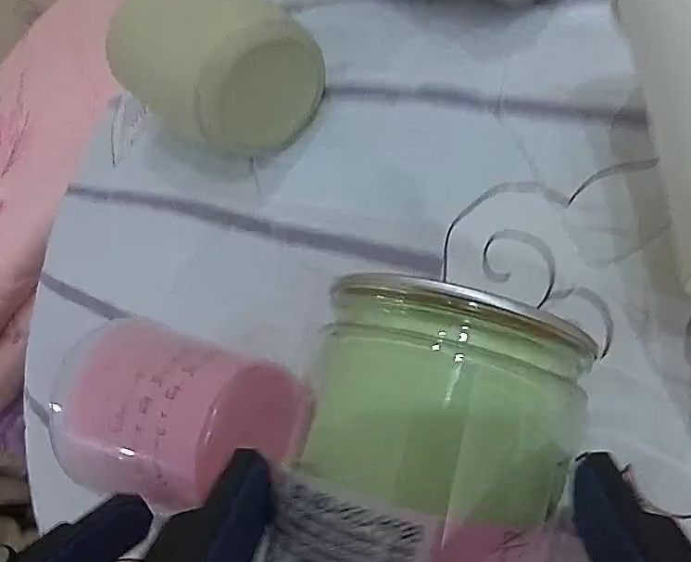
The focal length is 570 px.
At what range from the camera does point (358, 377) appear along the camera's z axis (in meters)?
0.104

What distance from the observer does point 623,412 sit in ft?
0.445

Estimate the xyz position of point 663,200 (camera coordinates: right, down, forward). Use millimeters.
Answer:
(93, -25, 149)

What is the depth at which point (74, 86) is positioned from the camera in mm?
868

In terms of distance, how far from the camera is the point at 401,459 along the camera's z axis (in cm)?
9.6

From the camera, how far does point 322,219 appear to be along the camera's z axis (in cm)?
21.8

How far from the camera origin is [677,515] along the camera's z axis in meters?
0.118

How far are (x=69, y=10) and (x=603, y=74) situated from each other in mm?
1309

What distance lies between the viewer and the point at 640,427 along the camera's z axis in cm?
13.2

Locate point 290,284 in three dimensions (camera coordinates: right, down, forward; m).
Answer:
(-0.021, 0.001, 0.215)

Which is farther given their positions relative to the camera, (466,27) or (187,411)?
(466,27)

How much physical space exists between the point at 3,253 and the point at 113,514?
764mm

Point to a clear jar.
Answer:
[420,517]

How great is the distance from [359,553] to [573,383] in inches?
2.09

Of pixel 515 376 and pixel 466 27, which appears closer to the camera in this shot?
pixel 515 376

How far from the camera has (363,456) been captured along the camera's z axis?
0.098 m

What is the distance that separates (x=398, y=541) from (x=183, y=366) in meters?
0.085

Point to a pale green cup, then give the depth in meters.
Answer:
[216,72], 0.204 meters

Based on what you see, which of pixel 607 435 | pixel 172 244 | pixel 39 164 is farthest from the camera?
pixel 39 164
